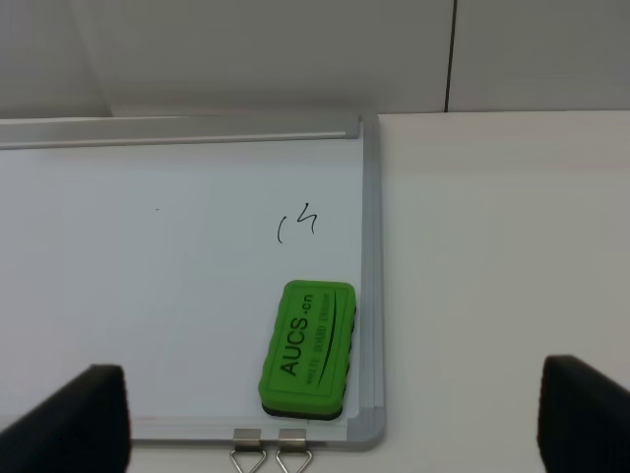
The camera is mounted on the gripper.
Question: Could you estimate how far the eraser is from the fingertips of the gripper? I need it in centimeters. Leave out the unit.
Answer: 30.3

